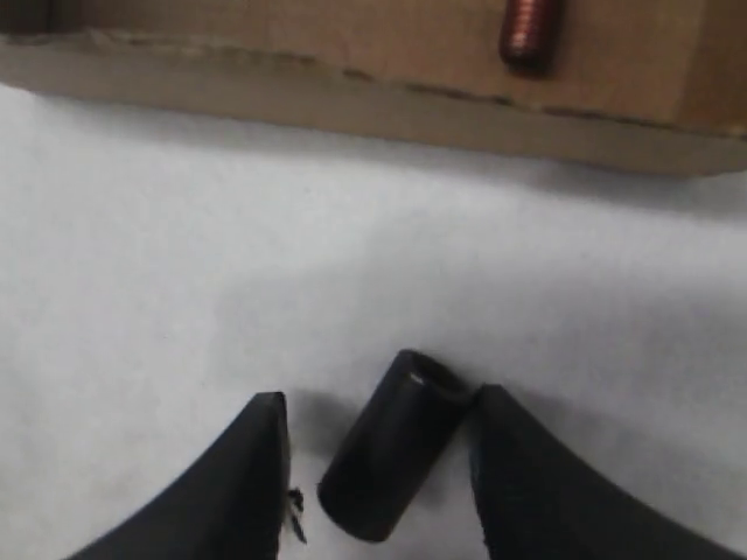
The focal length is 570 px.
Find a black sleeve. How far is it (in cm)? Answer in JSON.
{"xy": [391, 448], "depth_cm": 11.1}
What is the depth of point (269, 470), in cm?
9.5
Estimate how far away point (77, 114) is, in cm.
13.0
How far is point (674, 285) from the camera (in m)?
0.11
